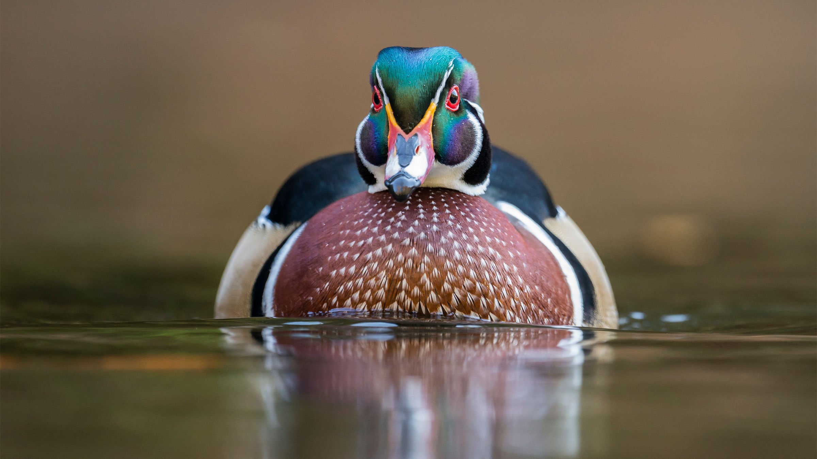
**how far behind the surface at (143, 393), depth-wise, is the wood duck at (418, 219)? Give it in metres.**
about 0.112 m

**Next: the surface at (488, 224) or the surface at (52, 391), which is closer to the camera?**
the surface at (52, 391)

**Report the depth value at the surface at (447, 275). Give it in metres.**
about 0.602 m

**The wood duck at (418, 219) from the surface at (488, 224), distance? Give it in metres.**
about 0.032 m

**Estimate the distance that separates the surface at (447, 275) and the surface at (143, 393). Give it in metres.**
about 0.152 m

